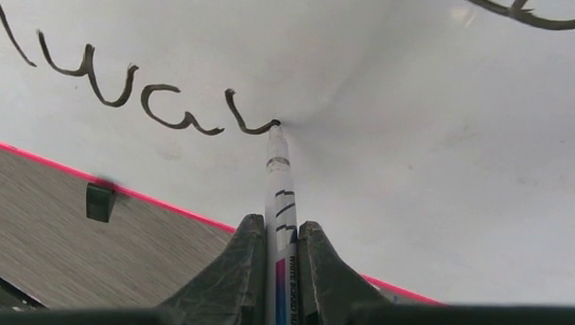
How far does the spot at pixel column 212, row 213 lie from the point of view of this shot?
approximately 26.6 cm
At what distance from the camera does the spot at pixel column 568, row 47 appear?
approximately 12.9 cm
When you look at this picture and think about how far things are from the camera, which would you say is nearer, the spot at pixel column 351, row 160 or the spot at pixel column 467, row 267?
the spot at pixel column 351, row 160
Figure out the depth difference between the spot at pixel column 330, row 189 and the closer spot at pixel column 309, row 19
approximately 7.3 cm
